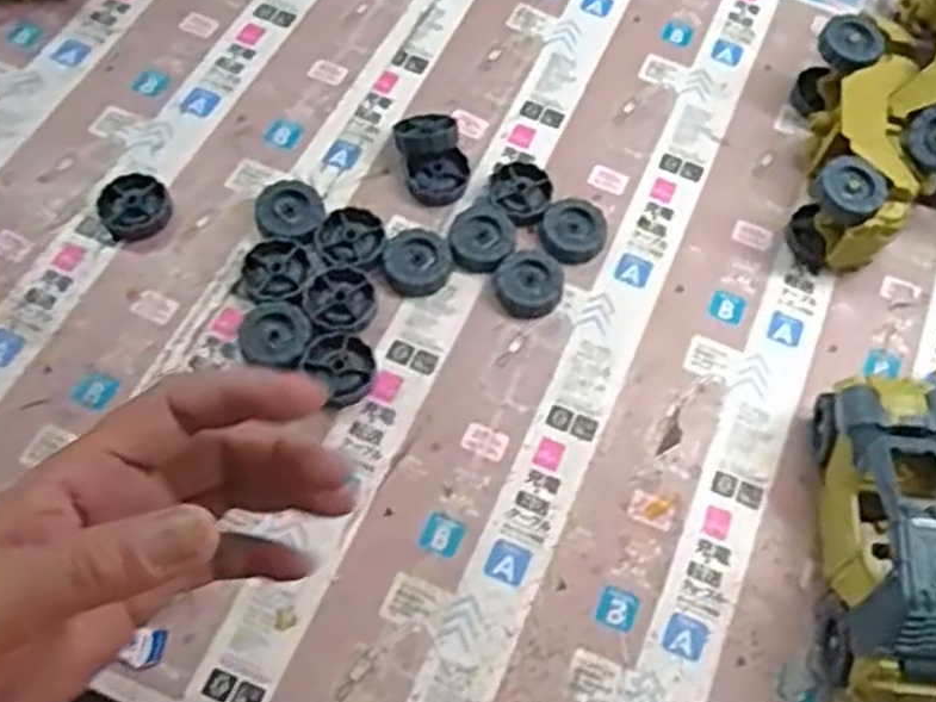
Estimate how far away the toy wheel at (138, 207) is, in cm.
53.1
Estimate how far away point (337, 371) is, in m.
0.489
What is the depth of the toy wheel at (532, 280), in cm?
52.8
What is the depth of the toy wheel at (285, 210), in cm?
53.0
